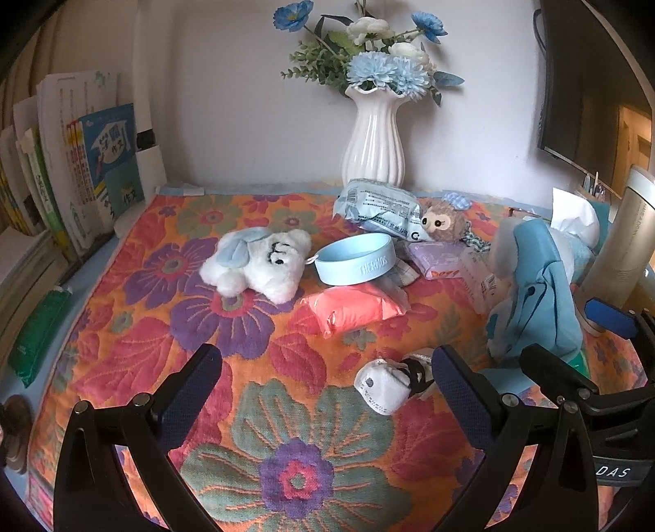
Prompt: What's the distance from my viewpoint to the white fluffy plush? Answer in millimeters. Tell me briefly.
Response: About 192 millimeters.

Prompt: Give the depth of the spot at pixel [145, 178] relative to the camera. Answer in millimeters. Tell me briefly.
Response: Roughly 323 millimeters.

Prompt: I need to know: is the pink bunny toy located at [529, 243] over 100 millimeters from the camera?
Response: The camera can't see the pink bunny toy from here.

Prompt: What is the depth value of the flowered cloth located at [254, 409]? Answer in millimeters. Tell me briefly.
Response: Approximately 133 millimeters.

